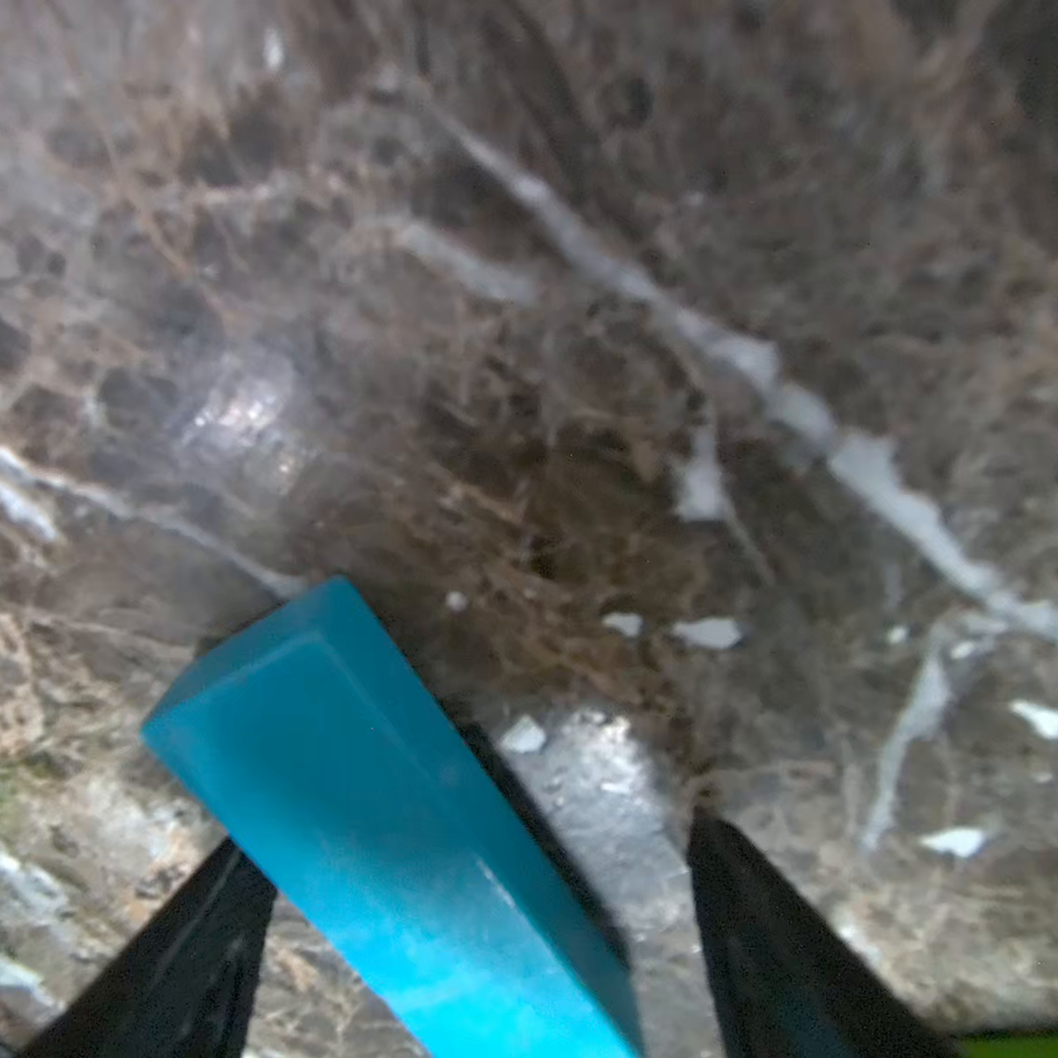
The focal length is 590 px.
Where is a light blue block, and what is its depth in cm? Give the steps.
Location: (302, 733)
Opposite edges: (318, 928), (502, 796)
Apparent size = √((502 - 318)² + (928 - 796)²) = 226 px
True size ≈ 3.0 cm
Distance from the camera = focal length · true size / apparent size = 590 · 3.0 / 226 = 7.8 cm
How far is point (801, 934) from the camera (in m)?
0.07
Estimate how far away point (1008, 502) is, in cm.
7.2
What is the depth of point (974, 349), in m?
0.07
